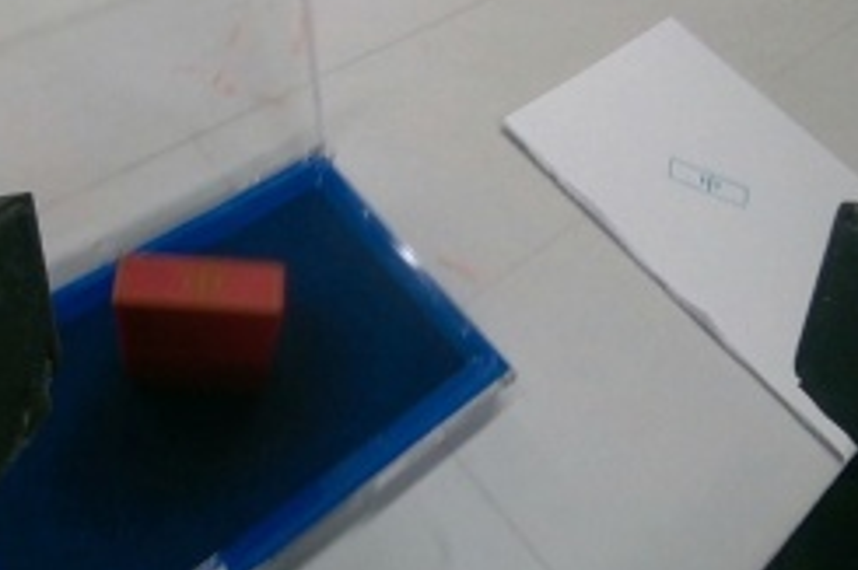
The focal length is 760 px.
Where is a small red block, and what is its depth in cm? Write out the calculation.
Position in the image: (201, 323)
Edges: (118, 319), (283, 328)
Span in the image = √((283 - 118)² + (328 - 319)²) = 165 px
Physical span ≈ 3.4 cm
Distance = focal length · physical span / span in the image = 760 · 3.4 / 165 = 15.7 cm
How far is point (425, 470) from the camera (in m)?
0.198
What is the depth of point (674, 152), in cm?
27.2
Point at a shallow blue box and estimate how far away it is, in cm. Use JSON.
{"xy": [229, 480], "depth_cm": 17.2}
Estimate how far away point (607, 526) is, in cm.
20.1
